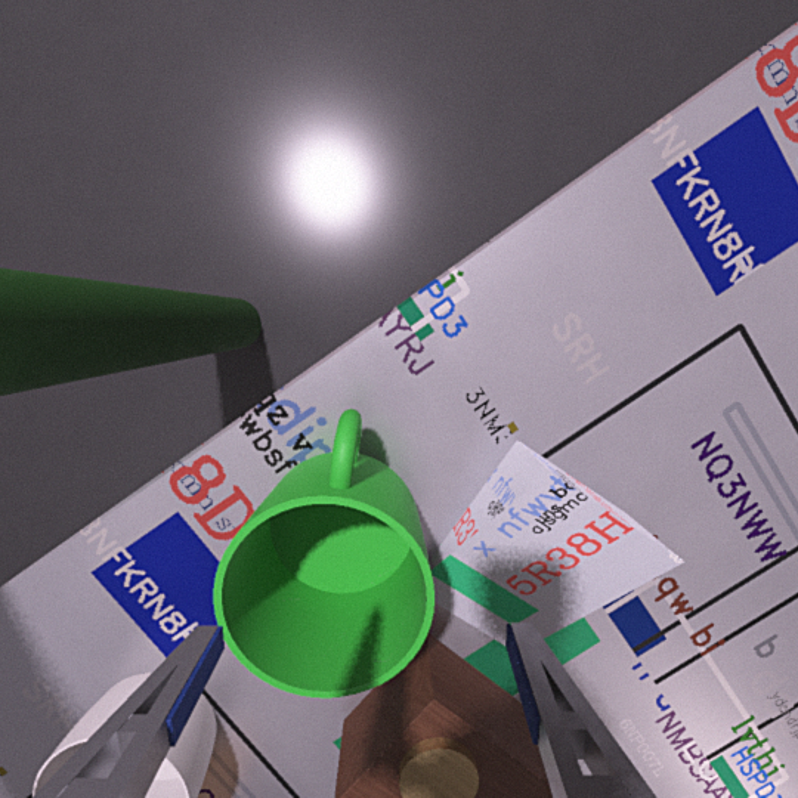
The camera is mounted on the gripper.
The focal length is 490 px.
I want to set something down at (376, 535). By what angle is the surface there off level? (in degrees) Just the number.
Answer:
0
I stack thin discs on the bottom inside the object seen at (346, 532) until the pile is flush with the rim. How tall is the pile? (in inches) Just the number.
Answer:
2.8
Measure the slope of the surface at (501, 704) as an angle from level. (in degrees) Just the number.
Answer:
90
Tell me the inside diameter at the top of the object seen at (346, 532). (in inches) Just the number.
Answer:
3.4
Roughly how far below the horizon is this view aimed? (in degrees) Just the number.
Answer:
81
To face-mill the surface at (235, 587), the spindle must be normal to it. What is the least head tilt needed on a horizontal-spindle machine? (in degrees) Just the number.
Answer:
1
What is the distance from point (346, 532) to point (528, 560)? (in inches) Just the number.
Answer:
3.9
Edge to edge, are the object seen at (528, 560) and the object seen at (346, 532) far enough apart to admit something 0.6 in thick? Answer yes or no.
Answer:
No
